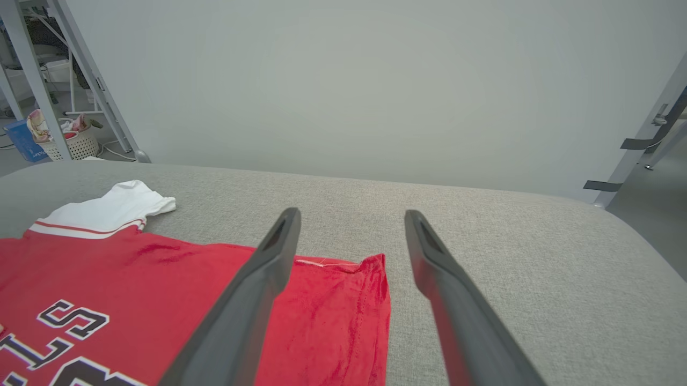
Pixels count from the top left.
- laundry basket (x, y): (75, 141)
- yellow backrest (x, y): not in the image
